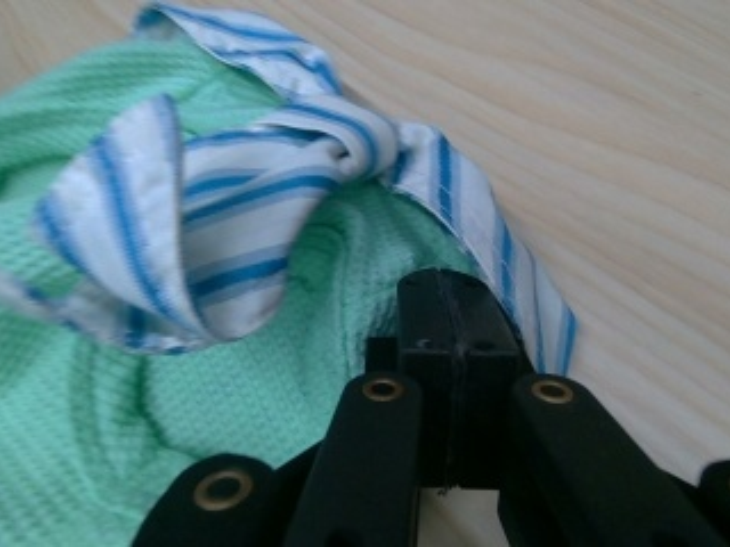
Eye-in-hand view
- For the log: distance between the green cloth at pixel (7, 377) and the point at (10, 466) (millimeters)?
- About 17 mm
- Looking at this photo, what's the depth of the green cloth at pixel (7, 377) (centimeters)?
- About 10 cm
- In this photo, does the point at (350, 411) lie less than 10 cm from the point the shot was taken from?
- Yes
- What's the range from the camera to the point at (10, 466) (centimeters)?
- About 9 cm
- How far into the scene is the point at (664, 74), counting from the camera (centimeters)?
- About 15 cm
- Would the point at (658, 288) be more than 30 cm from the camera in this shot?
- No
